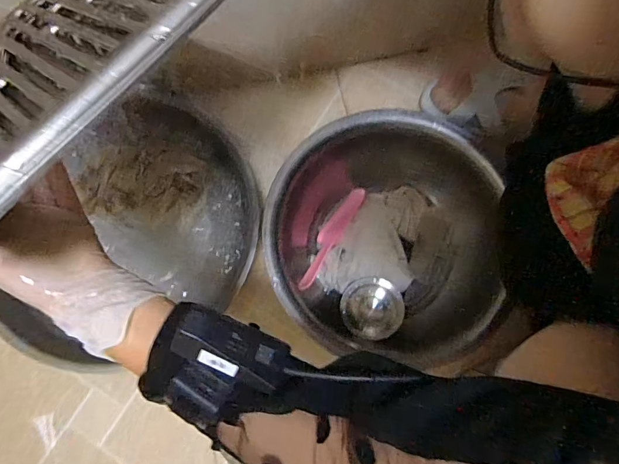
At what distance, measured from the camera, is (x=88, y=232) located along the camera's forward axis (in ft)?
1.04

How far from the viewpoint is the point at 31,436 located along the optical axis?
0.53 m

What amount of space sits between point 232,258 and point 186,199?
0.10 metres

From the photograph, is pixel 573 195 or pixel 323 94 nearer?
pixel 573 195

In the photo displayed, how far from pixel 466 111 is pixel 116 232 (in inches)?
20.75

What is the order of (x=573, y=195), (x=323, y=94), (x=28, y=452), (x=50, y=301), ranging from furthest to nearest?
(x=323, y=94)
(x=28, y=452)
(x=573, y=195)
(x=50, y=301)

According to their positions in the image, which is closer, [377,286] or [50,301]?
[50,301]

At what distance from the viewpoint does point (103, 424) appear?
21.22 inches

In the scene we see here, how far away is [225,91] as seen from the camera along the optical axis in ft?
2.05

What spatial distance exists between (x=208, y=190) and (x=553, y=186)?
40.6cm

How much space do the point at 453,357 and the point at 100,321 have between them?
1.258 feet

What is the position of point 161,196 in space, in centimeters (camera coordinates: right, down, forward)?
(-19.9, -4.9, 56.2)

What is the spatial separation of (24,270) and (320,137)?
372 mm

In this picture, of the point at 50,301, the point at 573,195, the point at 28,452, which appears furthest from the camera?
the point at 28,452

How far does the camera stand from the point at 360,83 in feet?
2.21

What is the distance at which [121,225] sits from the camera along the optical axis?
0.55 metres

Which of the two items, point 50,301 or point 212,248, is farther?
point 212,248

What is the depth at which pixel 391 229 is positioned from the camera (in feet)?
1.89

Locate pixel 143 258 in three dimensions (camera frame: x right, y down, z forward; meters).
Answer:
(-0.219, 0.035, 0.550)

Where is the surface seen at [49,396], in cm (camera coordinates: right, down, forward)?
(-34.2, 21.6, 54.4)

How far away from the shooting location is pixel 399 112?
0.56m

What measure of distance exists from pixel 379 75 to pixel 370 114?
153mm

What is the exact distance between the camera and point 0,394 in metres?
0.54
